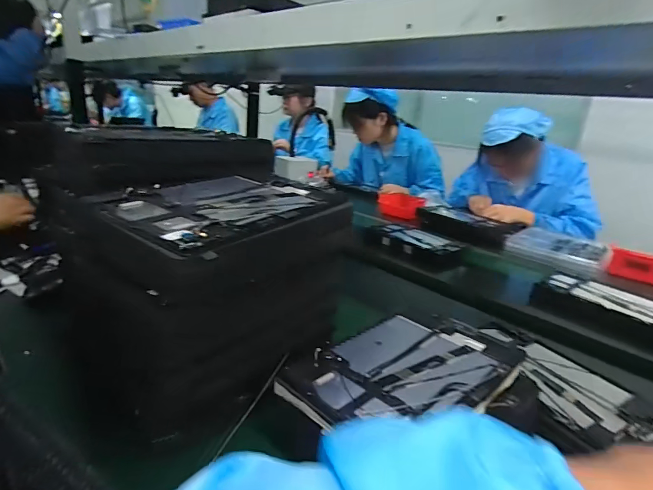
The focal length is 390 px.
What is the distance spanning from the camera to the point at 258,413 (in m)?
0.403

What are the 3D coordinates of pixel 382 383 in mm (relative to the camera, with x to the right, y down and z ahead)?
(53, 134, 378)

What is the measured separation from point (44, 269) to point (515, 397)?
74.8cm

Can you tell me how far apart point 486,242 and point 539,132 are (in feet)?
1.297

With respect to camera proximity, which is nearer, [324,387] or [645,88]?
[324,387]

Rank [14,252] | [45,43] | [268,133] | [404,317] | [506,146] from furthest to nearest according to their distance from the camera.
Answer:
[268,133] > [45,43] > [506,146] > [14,252] > [404,317]

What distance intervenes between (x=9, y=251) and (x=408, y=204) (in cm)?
111.0

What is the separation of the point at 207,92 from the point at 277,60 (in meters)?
1.435

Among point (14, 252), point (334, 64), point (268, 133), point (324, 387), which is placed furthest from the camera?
point (268, 133)

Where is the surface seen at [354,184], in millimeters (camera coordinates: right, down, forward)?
(127, -283, 1815)

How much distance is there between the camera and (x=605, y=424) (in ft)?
1.483

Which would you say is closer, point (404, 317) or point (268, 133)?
point (404, 317)

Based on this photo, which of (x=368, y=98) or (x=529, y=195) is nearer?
(x=529, y=195)

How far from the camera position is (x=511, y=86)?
93.8 centimetres

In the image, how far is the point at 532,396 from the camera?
16.92 inches

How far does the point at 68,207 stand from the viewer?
463mm

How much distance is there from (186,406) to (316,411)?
122 mm

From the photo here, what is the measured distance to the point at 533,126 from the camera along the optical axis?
1214mm

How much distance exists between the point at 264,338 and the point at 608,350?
0.617 metres

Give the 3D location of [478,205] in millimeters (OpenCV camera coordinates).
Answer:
(498, -129, 1309)

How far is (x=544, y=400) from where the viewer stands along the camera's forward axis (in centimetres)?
47.6

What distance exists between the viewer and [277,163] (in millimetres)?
1788

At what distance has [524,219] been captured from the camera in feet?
4.065
